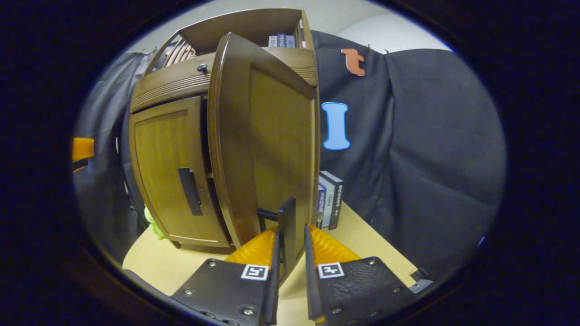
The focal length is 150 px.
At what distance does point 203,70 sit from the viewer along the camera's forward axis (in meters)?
0.205

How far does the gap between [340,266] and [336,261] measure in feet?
0.040

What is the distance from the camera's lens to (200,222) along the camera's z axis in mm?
256

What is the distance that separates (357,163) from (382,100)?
481 mm

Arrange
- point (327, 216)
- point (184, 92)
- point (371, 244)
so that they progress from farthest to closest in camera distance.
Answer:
point (327, 216), point (371, 244), point (184, 92)

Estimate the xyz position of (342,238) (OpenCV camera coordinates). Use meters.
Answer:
(0.177, 0.277, 0.416)

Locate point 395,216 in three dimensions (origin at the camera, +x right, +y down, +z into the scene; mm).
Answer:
(640, 347, 675)

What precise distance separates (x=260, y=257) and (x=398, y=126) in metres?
0.951

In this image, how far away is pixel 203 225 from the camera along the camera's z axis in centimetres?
25.9

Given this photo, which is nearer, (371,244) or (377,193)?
(371,244)

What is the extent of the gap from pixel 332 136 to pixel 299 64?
51.3 cm

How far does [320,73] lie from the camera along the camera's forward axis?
0.623 metres

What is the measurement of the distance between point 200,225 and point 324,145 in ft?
2.148

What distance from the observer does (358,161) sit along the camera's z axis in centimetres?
74.2

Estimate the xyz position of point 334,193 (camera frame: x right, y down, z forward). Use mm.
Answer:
(147, 100, 462)

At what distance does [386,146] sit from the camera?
28.99 inches

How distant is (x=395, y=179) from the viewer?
2.284 feet

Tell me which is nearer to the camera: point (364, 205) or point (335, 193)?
point (335, 193)

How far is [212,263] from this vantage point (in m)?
0.061

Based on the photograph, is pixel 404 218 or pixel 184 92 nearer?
pixel 184 92

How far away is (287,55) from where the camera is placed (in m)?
0.240

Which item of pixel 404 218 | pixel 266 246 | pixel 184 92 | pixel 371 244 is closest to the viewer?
pixel 266 246

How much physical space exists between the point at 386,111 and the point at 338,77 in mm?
373
